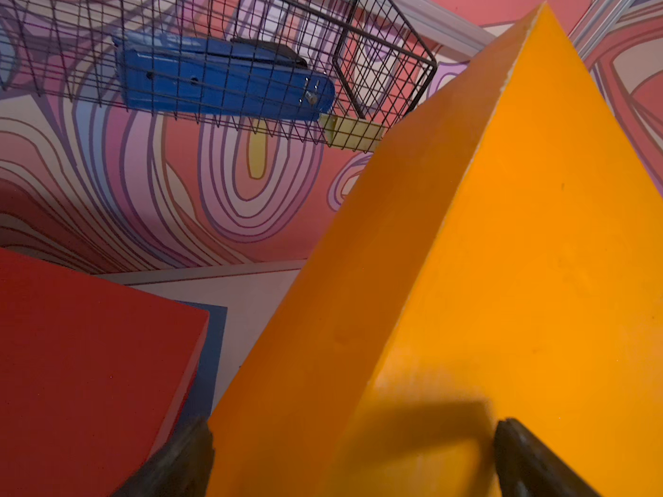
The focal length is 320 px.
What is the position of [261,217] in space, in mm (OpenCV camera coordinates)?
(-115, -49, 547)

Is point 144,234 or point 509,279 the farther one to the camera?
point 144,234

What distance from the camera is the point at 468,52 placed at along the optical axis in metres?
0.42

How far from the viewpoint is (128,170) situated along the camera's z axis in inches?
16.41

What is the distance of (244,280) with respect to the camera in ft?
1.91

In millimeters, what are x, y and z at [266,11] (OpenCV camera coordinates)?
(-65, -224, 331)

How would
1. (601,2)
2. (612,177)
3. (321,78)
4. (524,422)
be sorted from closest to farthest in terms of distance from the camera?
(524,422)
(612,177)
(321,78)
(601,2)

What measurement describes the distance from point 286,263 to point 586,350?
56.7cm

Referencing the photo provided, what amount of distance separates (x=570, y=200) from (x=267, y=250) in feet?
1.75

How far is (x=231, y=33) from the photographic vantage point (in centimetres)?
34.6

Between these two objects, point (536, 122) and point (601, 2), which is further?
point (601, 2)

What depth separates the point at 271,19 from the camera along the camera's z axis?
33.8cm

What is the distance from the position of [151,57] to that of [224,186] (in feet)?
0.96

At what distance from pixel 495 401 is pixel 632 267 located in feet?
0.34

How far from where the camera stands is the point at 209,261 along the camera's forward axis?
1.901 feet

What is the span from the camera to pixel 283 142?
1.510 ft

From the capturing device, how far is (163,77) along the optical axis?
7.87 inches
